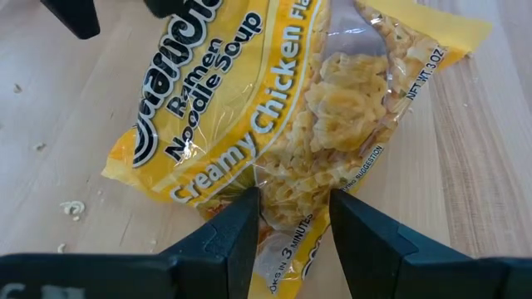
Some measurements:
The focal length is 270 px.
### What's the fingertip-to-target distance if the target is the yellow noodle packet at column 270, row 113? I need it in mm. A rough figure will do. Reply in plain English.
Distance from the fingertips to the yellow noodle packet at column 270, row 113: 36 mm.

